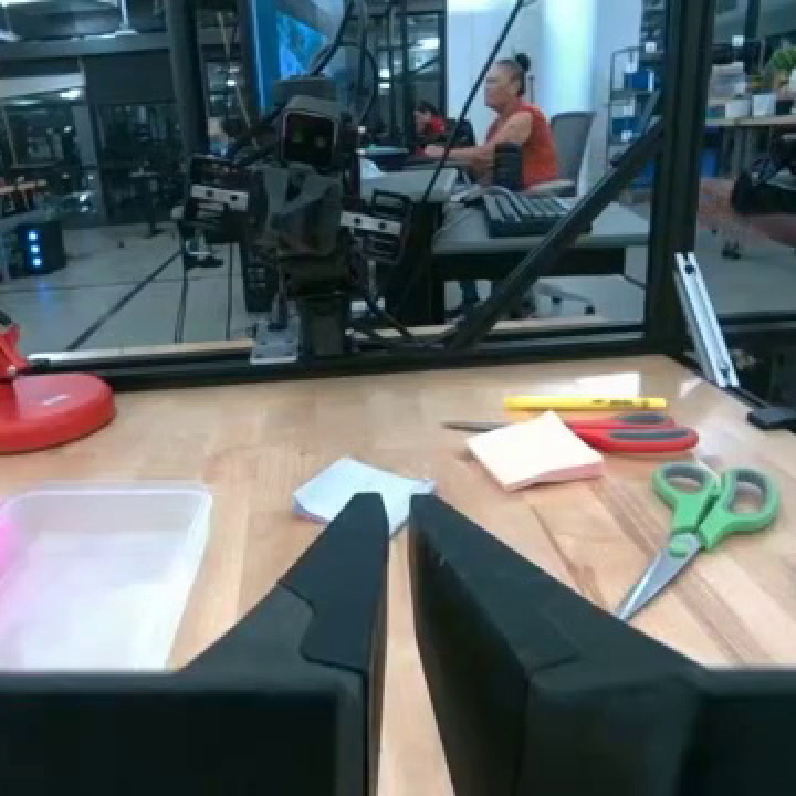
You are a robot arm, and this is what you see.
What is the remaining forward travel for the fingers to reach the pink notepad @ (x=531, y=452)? About 38.9 cm
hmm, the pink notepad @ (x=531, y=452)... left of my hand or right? Right
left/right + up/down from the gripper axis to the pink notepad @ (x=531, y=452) Right: 13.6 cm, down: 15.8 cm
